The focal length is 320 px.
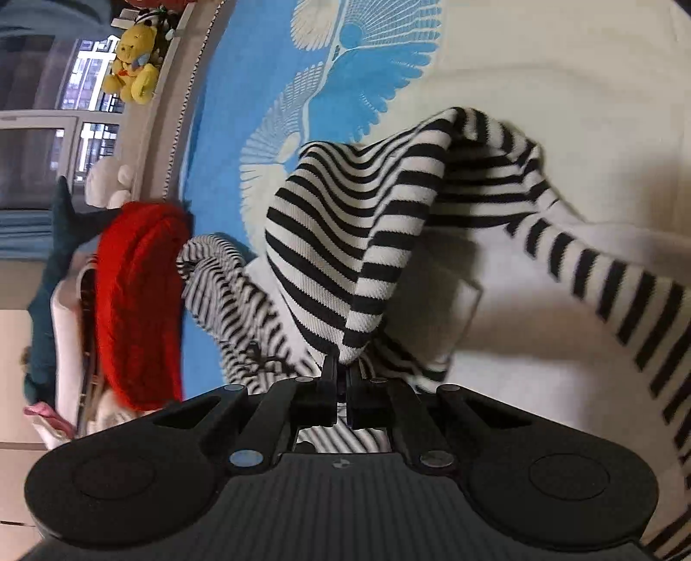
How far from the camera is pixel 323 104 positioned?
314mm

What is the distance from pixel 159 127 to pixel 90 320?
0.729m

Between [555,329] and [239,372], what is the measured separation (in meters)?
0.409

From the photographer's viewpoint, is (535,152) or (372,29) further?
(372,29)

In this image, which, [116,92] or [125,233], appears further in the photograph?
[116,92]

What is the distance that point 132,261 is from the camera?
0.656m

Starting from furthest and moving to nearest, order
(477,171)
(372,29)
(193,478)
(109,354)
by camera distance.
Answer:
(109,354), (372,29), (477,171), (193,478)

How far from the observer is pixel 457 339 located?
0.187 m

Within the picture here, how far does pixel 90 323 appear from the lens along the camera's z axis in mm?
716

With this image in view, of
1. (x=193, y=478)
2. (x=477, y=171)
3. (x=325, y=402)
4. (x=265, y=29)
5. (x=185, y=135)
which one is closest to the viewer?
(x=193, y=478)

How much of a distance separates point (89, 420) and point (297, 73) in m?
1.139

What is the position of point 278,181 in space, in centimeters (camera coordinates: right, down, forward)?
(-8.0, -13.3, 38.8)

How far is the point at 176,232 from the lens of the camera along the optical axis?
28.26 inches

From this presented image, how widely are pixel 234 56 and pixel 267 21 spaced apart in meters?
0.176

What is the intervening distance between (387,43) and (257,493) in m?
0.329

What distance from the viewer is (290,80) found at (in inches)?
14.82

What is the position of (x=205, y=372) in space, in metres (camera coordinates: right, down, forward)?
(-0.306, 0.190, 0.662)

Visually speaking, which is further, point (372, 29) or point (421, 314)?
point (372, 29)

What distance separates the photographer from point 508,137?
0.497 ft

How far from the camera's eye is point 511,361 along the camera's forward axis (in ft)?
0.529

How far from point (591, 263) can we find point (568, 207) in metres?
0.034

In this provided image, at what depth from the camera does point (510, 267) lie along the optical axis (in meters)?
0.165

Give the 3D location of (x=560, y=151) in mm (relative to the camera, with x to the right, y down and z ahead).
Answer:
(121, -75, 138)
